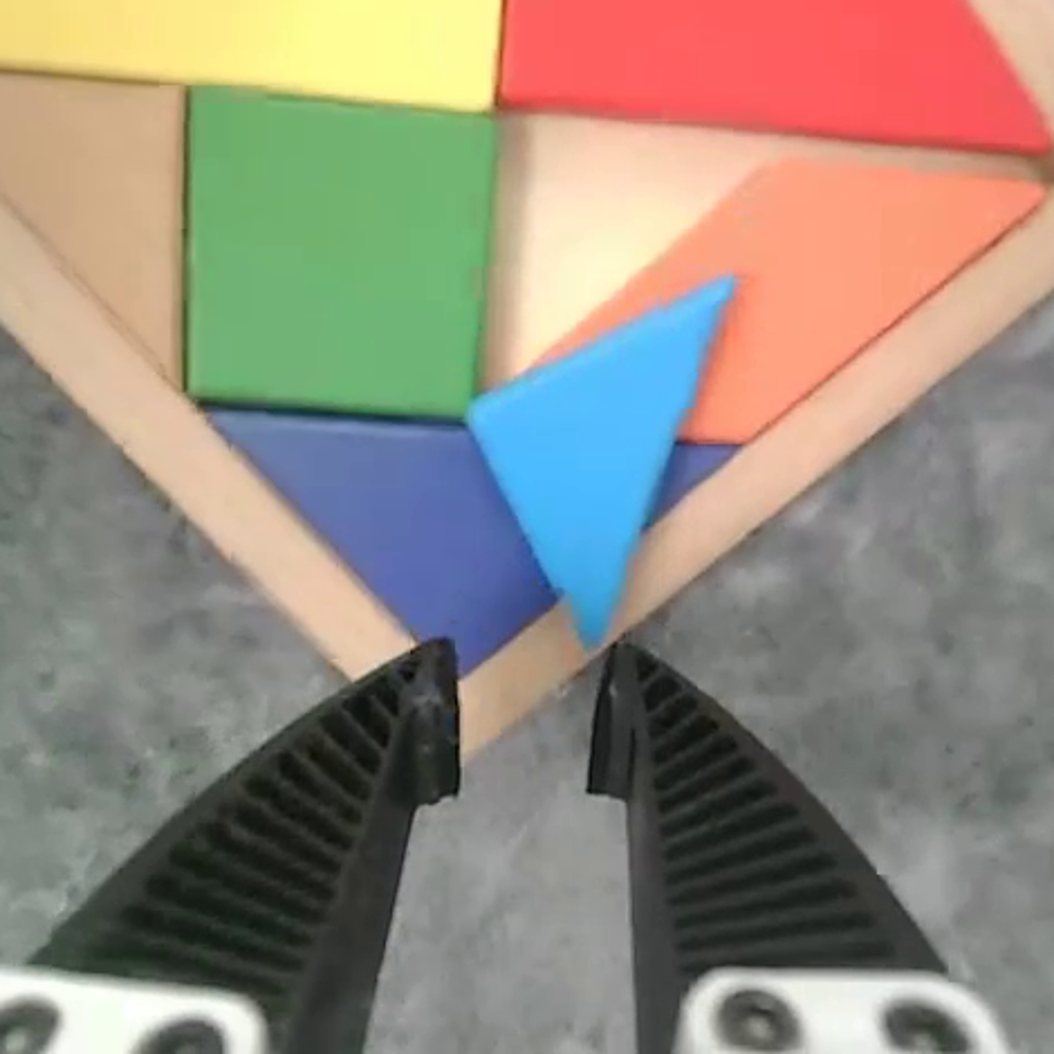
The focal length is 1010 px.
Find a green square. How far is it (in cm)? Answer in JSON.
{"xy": [341, 218], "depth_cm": 12.1}
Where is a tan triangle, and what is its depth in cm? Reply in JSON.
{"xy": [81, 155], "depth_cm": 11.9}
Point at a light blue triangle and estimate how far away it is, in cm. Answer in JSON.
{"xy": [575, 436], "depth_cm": 12.7}
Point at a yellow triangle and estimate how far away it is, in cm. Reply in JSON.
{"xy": [362, 39], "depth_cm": 11.7}
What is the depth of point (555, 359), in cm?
12.8
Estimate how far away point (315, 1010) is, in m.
0.079
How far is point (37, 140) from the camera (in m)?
0.118
